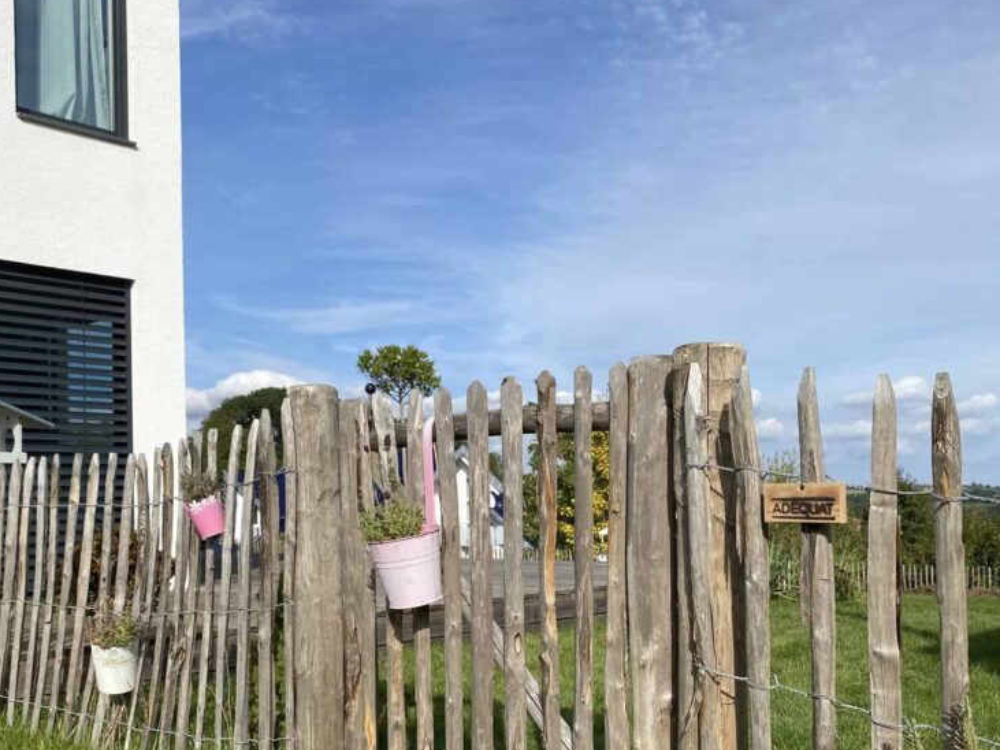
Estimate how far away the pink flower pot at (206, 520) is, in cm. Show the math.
Endpoints: (202, 498), (216, 537)
True size ≈ 21.8 cm
Size in the image = √((216 − 202)² + (537 − 498)²) = 41 px
Focal length ≈ 980 px
Distance from the camera = focal length × true size ÷ size in the image = 980 × 21.8 ÷ 41 = 521.1 cm
